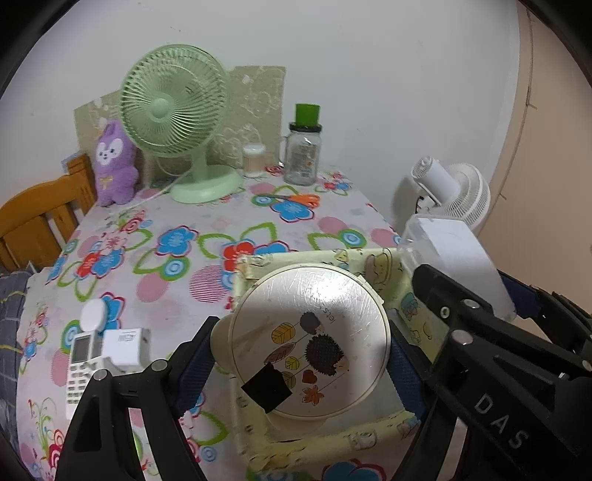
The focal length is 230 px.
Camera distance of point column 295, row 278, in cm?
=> about 10.0 cm
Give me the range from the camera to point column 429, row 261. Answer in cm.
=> about 10.8 cm
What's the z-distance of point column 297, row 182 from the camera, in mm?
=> about 493 mm
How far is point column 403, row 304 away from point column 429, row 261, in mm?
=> about 155 mm
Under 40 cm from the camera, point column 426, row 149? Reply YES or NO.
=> NO
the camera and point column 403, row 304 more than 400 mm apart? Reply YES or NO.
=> NO
